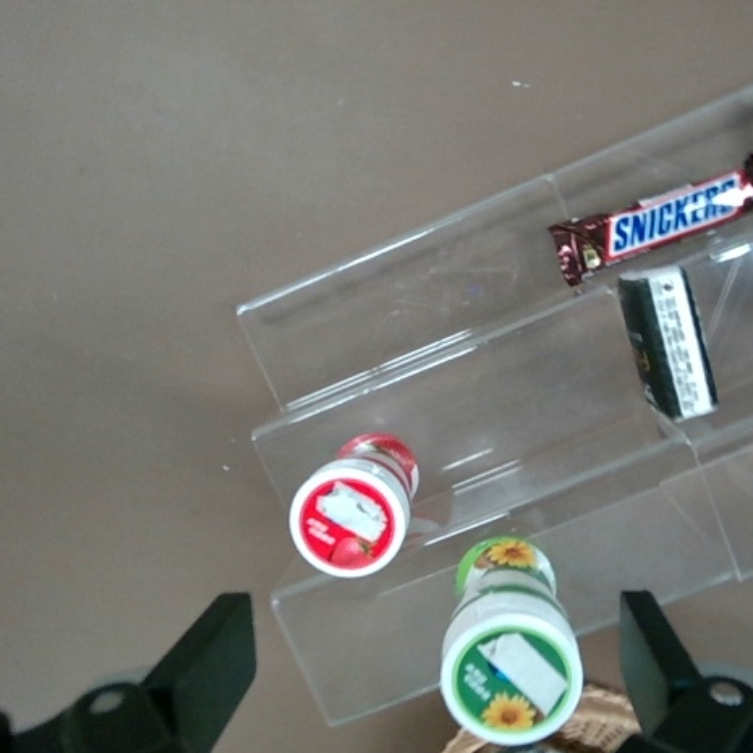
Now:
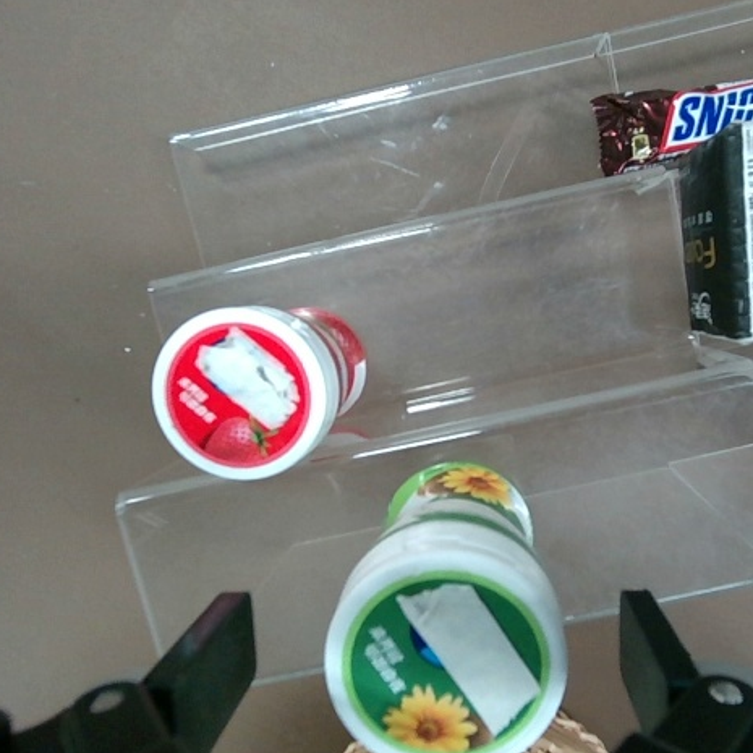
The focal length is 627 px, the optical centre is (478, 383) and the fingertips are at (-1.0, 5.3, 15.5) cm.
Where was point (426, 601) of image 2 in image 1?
[494, 645]
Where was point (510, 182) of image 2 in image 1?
[497, 294]
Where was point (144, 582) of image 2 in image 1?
[299, 651]
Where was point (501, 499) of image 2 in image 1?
[529, 562]
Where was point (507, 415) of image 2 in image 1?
[524, 498]
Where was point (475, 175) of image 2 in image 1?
[470, 296]
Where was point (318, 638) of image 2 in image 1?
[421, 671]
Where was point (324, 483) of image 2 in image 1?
[408, 564]
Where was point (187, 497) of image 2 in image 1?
[319, 590]
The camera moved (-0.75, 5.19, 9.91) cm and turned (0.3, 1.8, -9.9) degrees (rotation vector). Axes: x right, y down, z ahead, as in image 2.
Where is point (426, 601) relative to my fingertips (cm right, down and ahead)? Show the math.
In image 1: (494, 645)
Lens distortion: small
Corrected for the turn = (494, 645) rotated by (-0.3, -1.8, 9.9) degrees = (429, 646)
Parallax in y = 646 − 601 = 45 px
Pixels from centre = 646 − 383 = 263 px
Depth = (focal length × move down − pixels from centre × move ahead) ÷ parallax = (627 × 5.19 − 263 × 9.91) ÷ 45 = (3254.13 − 2606.33) ÷ 45 = 647.8 ÷ 45 = 14.4 cm
Right of the camera = (x − centre x) × depth ÷ focal length = (426 − 478) × 14.4 ÷ 627 = -1.2 cm
Down from the camera = (y − centre y) × depth ÷ focal length = (601 − 383) × 14.4 ÷ 627 = 5.0 cm
Offset = (right, down, depth) − fingertips = (-1.2, 5.0, 14.4) − (-1.0, 5.3, 15.5) = (-0.2, -0.3, -1.1) cm
Between the fingers? yes
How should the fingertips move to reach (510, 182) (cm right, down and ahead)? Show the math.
In image 1: (497, 294)
Lens distortion: small
Corrected for the turn = (497, 294) rotated by (-0.3, -1.8, 9.9) degrees = (492, 300)
Parallax in y = 300 − 182 = 118 px
Pixels from centre = 300 − 383 = -83 px
Depth = (focal length × move down − pixels from centre × move ahead) ÷ parallax = (627 × 5.19 − (-83) × 9.91) ÷ 118 = (3254.13 − (-822.53)) ÷ 118 = 4076.66 ÷ 118 = 34.5 cm
Right of the camera = (x − centre x) × depth ÷ focal length = (510 − 478) × 34.5 ÷ 627 = 1.8 cm
Down from the camera = (y − centre y) × depth ÷ focal length = (182 − 383) × 34.5 ÷ 627 = -11.1 cm
Offset = (right, down, depth) − fingertips = (1.8, -11.1, 34.5) − (-1.0, 5.3, 15.5) = (2.8, -16.4, 19.0) cm
Between the fingers? no
